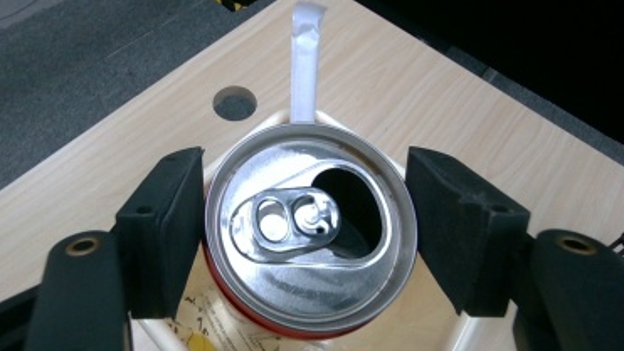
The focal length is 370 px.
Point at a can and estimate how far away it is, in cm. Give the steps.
Position in the image: (310, 235)
Opposite edges: (206, 231), (416, 231)
Size in the image = 416 − 206 = 210 px
Real size ≈ 5.2 cm
Depth = focal length × real size / size in the image = 370 × 5.2 / 210 = 9.2 cm
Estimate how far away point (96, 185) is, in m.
0.352
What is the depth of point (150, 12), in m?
1.367
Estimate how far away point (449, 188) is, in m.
0.081
